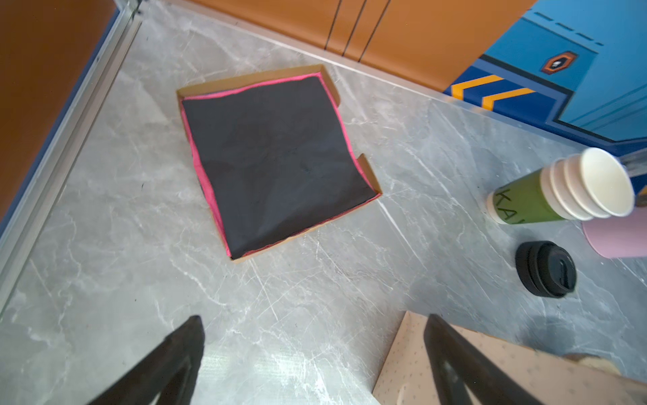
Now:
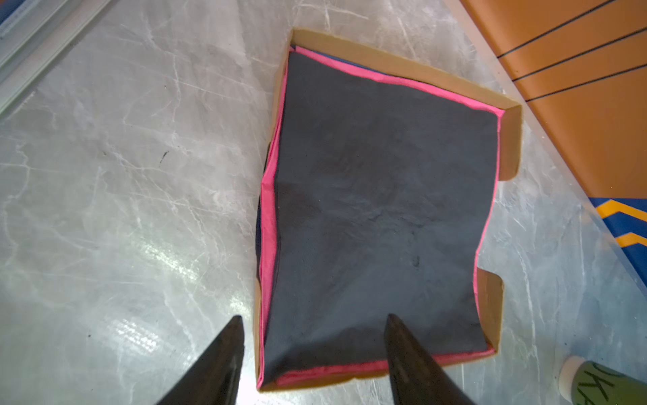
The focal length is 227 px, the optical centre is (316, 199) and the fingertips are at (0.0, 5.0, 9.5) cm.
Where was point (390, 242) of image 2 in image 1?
[282, 164]
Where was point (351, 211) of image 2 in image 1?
[251, 159]
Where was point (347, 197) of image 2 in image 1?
[245, 153]
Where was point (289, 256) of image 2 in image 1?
[223, 193]
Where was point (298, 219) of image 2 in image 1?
[220, 173]
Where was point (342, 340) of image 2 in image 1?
[280, 227]
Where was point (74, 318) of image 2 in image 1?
[123, 292]
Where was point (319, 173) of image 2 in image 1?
[224, 149]
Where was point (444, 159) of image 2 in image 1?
[294, 110]
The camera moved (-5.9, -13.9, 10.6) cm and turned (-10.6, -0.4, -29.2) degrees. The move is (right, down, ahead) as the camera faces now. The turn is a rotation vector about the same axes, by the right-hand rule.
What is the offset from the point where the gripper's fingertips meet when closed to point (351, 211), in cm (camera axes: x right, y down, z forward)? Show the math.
In image 1: (251, 159)
Lens distortion: small
Without the rotation = (251, 159) rotated by (10.6, 0.4, 29.2) degrees = (289, 87)
Parallax in y = 87 - 211 = -124 px
Pixels from centre = 87 - 199 = -112 px
Depth = (focal length × move down - pixels from centre × move ahead) / parallax = (227 × (-13.9) - (-112) × 10.6) / (-124) = (-3155.3 - (-1187.2)) / (-124) = -1968.1 / (-124) = 15.9 cm
Right of the camera = (x - centre x) × depth / focal length = (351 - 316) × 15.9 / 227 = 2.5 cm
Down from the camera = (y - centre y) × depth / focal length = (211 - 199) × 15.9 / 227 = 0.8 cm
Offset = (right, down, depth) - fingertips = (2.5, 0.8, 15.9) - (0.0, 5.0, 9.5) = (2.5, -4.2, 6.4) cm
Would the fingertips close on that exact spot? no
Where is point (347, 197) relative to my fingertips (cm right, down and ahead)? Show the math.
In image 1: (245, 153)
Lens distortion: small
Without the rotation = (245, 153) rotated by (10.6, 0.4, 29.2) degrees = (286, 78)
Parallax in y = 78 - 197 = -119 px
Pixels from centre = 78 - 199 = -121 px
Depth = (focal length × move down - pixels from centre × move ahead) / parallax = (227 × (-13.9) - (-121) × 10.6) / (-119) = (-3155.3 - (-1282.6)) / (-119) = -1872.7 / (-119) = 15.7 cm
Right of the camera = (x - centre x) × depth / focal length = (347 - 316) × 15.7 / 227 = 2.1 cm
Down from the camera = (y - centre y) × depth / focal length = (197 - 199) × 15.7 / 227 = -0.1 cm
Offset = (right, down, depth) - fingertips = (2.1, -0.1, 15.7) - (0.0, 5.0, 9.5) = (2.1, -5.1, 6.2) cm
Would the fingertips close on that exact spot? no
